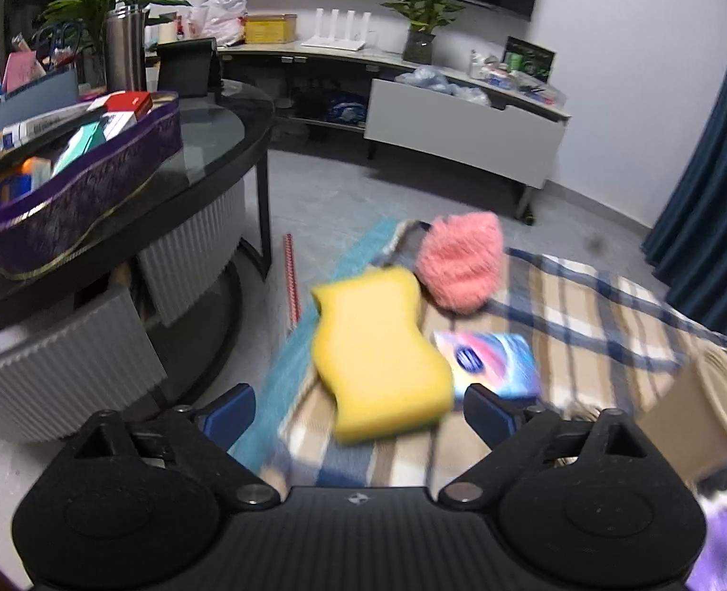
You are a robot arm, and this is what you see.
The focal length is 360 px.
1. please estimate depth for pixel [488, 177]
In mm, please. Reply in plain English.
The range from the camera to pixel [488, 177] is 1426mm.
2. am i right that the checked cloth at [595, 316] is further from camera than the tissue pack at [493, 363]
Yes
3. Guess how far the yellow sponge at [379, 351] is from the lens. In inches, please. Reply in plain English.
From where the picture was taken, the yellow sponge at [379, 351] is about 7.9in away.
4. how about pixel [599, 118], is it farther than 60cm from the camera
Yes
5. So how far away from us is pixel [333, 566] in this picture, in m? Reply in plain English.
Seen from the camera, pixel [333, 566] lies at a depth of 0.041m.
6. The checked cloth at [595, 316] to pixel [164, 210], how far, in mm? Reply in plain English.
The distance from the checked cloth at [595, 316] to pixel [164, 210] is 430mm.
